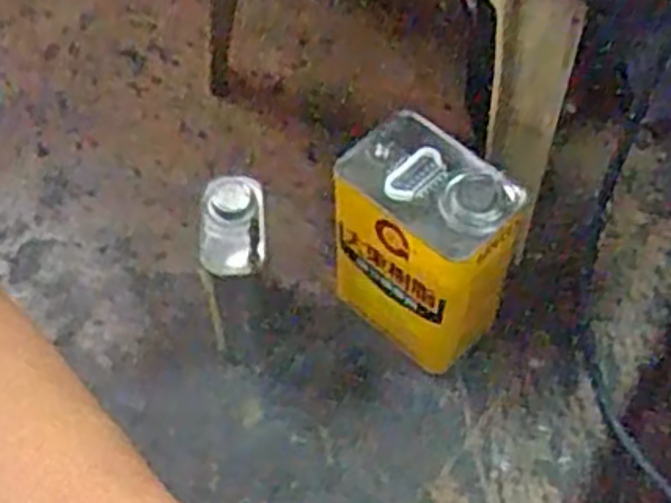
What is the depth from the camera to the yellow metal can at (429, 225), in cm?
93.5
